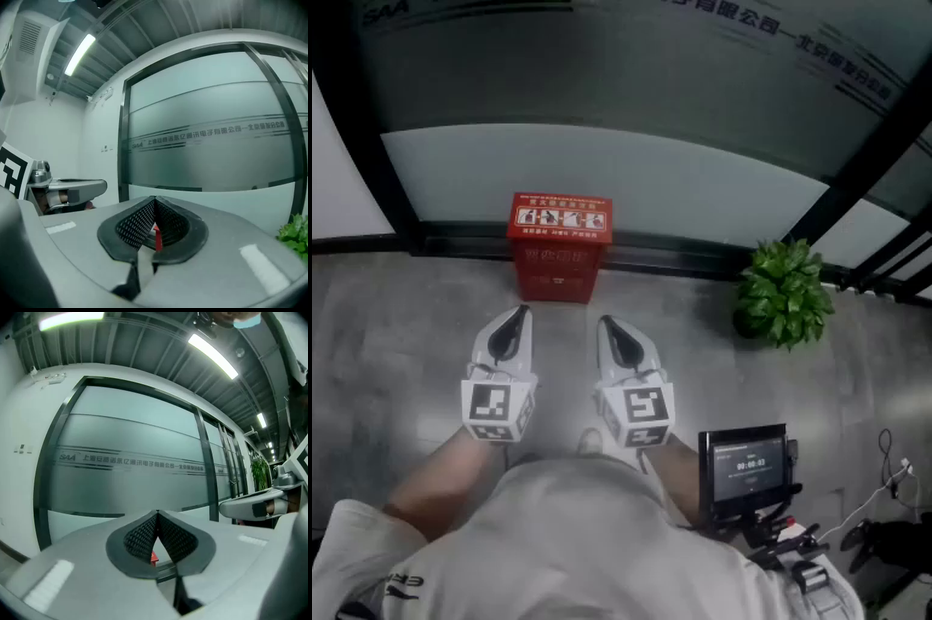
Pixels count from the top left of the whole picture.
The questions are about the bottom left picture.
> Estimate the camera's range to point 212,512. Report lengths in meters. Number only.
1.061
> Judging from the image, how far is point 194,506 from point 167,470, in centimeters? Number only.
59.6
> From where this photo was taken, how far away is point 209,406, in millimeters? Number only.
1817
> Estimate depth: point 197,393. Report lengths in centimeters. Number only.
183.9
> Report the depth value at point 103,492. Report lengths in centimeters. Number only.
75.4
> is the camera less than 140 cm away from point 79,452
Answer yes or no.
yes
